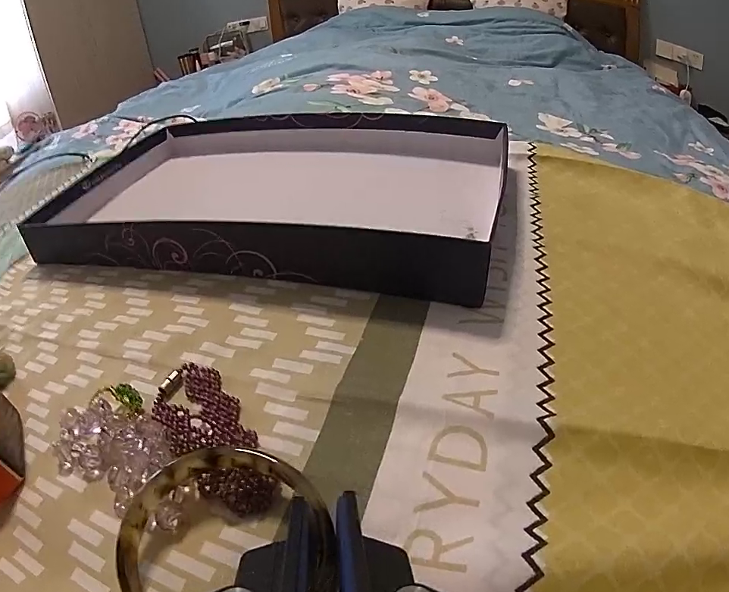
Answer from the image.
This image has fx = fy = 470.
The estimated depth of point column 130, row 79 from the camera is 96 in.
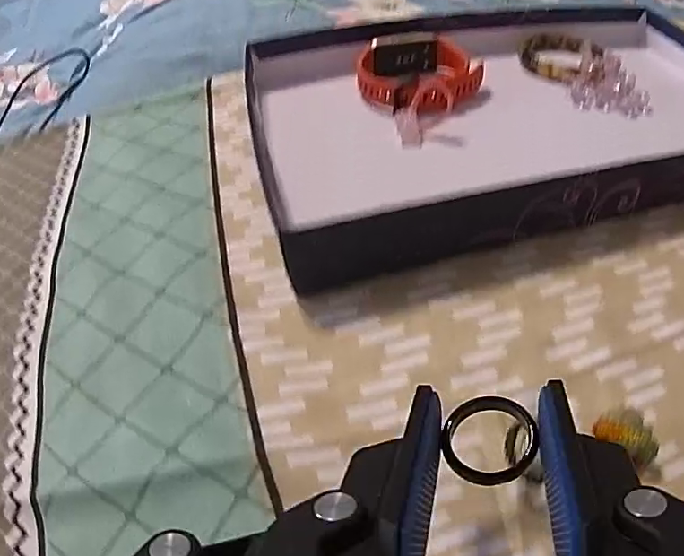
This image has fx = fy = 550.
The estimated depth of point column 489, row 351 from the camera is 7 in.
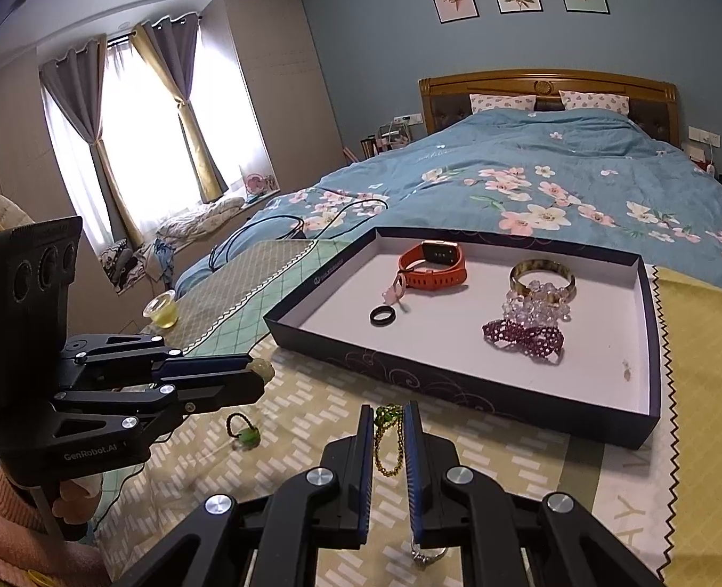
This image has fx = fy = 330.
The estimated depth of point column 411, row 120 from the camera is 93 in.
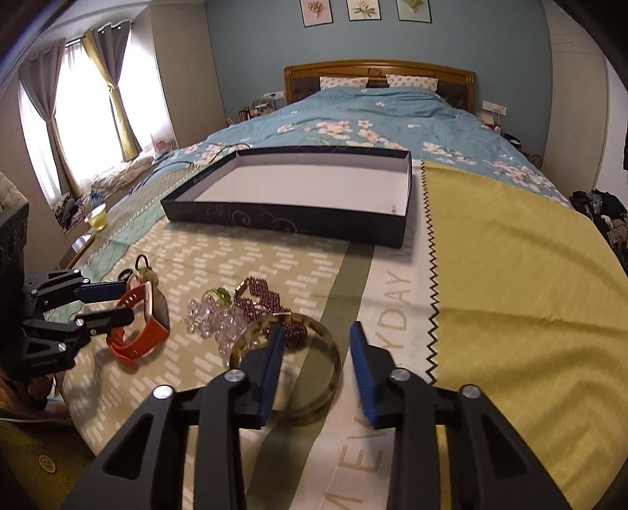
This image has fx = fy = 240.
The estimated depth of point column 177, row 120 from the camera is 73 in.
